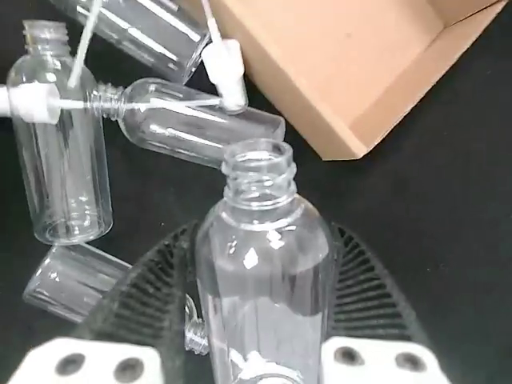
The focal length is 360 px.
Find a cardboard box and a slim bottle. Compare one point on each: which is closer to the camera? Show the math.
Cardboard box: at (344, 67), depth ~ 26.2 cm
Slim bottle: at (193, 132), depth ~ 21.0 cm
Depths: 21.0 < 26.2
Closer to the camera: slim bottle
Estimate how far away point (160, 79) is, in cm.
21.3
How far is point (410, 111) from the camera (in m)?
0.276
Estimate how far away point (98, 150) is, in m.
0.196
